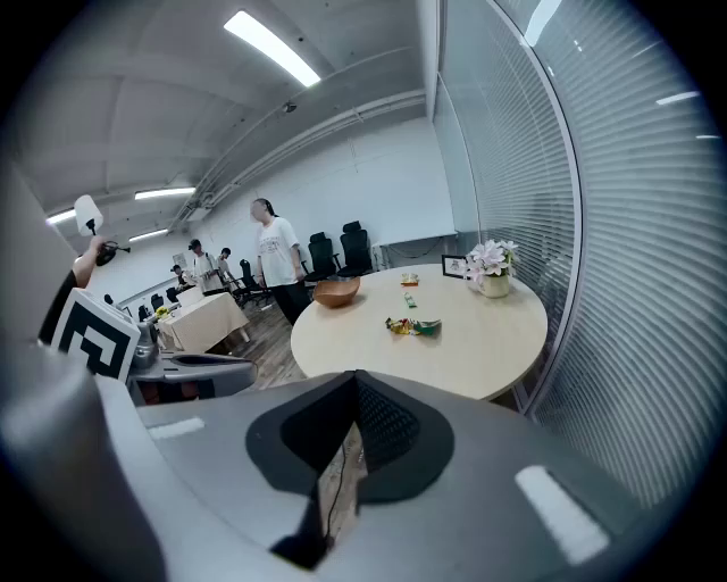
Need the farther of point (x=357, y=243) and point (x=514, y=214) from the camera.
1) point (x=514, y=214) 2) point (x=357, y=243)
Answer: 2) point (x=357, y=243)
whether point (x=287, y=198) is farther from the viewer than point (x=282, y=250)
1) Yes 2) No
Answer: 1) Yes
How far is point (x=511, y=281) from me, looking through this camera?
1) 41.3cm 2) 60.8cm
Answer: 2) 60.8cm
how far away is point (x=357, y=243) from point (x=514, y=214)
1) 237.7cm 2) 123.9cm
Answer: 1) 237.7cm
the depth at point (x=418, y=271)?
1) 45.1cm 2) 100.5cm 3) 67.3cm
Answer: 2) 100.5cm
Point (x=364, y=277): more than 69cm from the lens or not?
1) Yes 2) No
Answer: 1) Yes
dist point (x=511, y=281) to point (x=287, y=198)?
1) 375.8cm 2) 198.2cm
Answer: 1) 375.8cm
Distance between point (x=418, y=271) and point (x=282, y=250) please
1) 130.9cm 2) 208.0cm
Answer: 1) 130.9cm
